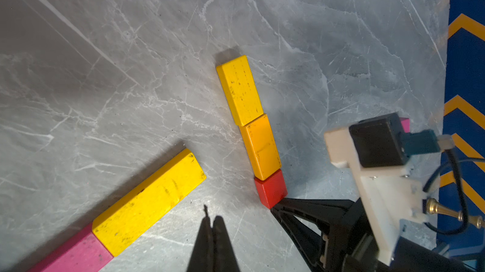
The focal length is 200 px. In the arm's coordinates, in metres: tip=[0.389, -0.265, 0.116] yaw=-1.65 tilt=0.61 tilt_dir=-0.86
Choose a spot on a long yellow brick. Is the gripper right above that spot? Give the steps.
Long yellow brick: at (150, 204)
Going straight down, the gripper lands at: (169, 172)
Gap right in the picture ≈ -0.015 m
Gap up in the picture ≈ -0.023 m
Picture right, in the arm's axes = (cos(yaw), sin(yaw)) = (cos(-1.65), sin(-1.65)) = (-0.079, -0.997)
Picture up, in the arm's axes = (-sin(yaw), cos(yaw)) = (0.997, -0.079)
Move = gap right × picture right + gap up × picture up = -0.015 × (-0.079, -0.997) + (-0.023) × (0.997, -0.079) = (-0.022, 0.017) m
New position = tip + move = (0.389, -0.265) + (-0.022, 0.017) = (0.367, -0.248) m
Length of the move = √((-0.022)² + 0.017²) = 0.028 m
Lined up (within 0.02 m)? 0.028 ≥ 0.02, so no
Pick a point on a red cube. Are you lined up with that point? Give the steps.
Red cube: at (271, 191)
Going straight down, the gripper lands at: (169, 172)
Gap right in the picture ≈ 0.112 m
Gap up in the picture ≈ -0.037 m
Picture right, in the arm's axes = (cos(yaw), sin(yaw)) = (cos(-1.65), sin(-1.65)) = (-0.079, -0.997)
Picture up, in the arm's axes = (-sin(yaw), cos(yaw)) = (0.997, -0.079)
Move = gap right × picture right + gap up × picture up = 0.112 × (-0.079, -0.997) + (-0.037) × (0.997, -0.079) = (-0.046, -0.109) m
New position = tip + move = (0.389, -0.265) + (-0.046, -0.109) = (0.343, -0.374) m
Length of the move = √((-0.046)² + (-0.109)²) = 0.118 m
Lined up (within 0.02 m)? 0.118 ≥ 0.02, so no
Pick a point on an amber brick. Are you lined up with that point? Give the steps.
Amber brick: at (263, 147)
Going straight down, the gripper lands at: (169, 172)
Gap right in the picture ≈ 0.097 m
Gap up in the picture ≈ 0.011 m
Picture right, in the arm's axes = (cos(yaw), sin(yaw)) = (cos(-1.65), sin(-1.65)) = (-0.079, -0.997)
Picture up, in the arm's axes = (-sin(yaw), cos(yaw)) = (0.997, -0.079)
Move = gap right × picture right + gap up × picture up = 0.097 × (-0.079, -0.997) + 0.011 × (0.997, -0.079) = (0.003, -0.098) m
New position = tip + move = (0.389, -0.265) + (0.003, -0.098) = (0.392, -0.363) m
Length of the move = √(0.003² + (-0.098)²) = 0.098 m
Lined up (within 0.02 m)? 0.098 ≥ 0.02, so no
